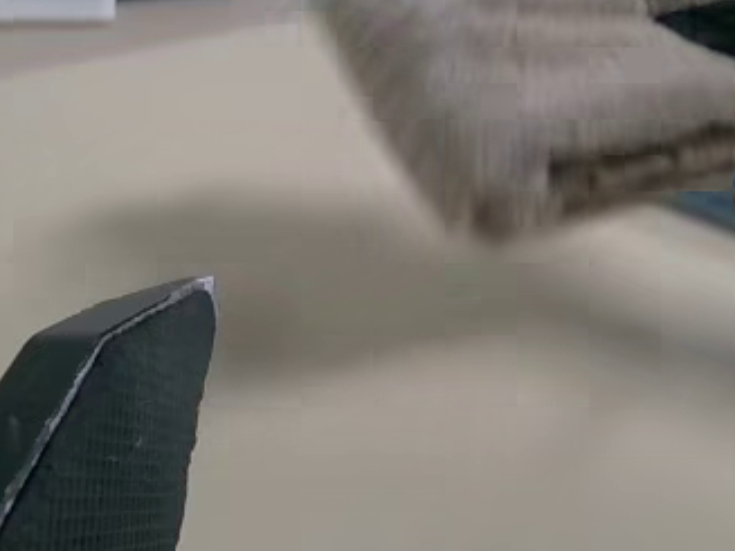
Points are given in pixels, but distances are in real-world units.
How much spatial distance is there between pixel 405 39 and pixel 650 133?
0.076 m

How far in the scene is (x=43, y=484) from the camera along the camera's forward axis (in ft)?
0.219

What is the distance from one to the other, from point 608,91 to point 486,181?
0.151 ft

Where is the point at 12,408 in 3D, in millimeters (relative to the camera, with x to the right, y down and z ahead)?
(-27, 10, 71)

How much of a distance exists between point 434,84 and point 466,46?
17mm

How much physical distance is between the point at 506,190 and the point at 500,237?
0.050 feet

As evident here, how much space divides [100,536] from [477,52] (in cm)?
20.4

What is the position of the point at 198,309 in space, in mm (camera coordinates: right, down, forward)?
(-18, 4, 100)

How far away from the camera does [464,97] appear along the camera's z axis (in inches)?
9.63

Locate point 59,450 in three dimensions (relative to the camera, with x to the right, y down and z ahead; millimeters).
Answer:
(-23, 13, 69)

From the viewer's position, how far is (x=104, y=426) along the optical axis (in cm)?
7.6

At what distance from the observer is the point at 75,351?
0.077 metres

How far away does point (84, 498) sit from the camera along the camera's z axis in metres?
0.072

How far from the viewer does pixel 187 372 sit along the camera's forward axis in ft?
0.312

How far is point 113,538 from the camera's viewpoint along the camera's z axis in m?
0.076

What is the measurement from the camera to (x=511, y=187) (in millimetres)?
238

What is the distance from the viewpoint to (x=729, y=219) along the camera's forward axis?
0.484 metres
